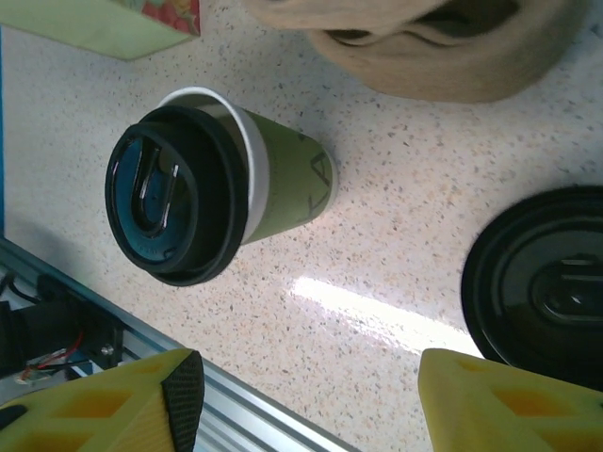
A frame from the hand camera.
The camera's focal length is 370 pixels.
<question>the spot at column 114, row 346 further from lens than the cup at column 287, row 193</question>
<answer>yep</answer>
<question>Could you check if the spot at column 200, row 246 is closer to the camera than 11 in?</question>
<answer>yep</answer>
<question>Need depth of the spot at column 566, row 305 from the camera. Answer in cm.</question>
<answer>16.0 cm</answer>
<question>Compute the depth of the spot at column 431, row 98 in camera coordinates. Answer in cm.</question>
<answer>17.5 cm</answer>
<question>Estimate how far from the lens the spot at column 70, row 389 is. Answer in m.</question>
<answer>0.069 m</answer>
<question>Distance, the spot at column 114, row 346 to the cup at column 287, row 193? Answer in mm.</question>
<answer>349 mm</answer>
